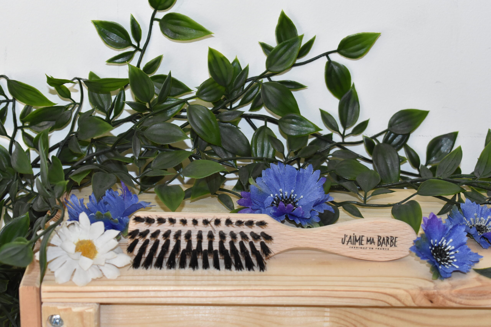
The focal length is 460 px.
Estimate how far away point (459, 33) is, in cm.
36.3
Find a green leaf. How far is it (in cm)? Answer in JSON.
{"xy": [181, 27], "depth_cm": 33.6}
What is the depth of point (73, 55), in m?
0.348
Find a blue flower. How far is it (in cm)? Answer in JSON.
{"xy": [288, 195], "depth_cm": 29.5}
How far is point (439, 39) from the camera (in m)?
0.363
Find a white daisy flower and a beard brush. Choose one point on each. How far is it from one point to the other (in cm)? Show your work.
White daisy flower: at (84, 252), depth: about 26.0 cm
Beard brush: at (254, 240), depth: about 27.5 cm
Offset across the image: about 9.6 cm
Depth offset = 27.5 - 26.0 = 1.5 cm
Straight-line distance = sqrt(offset across the image^2 + depth offset^2) = sqrt(9.6^2 + 1.5^2) = 9.7 cm
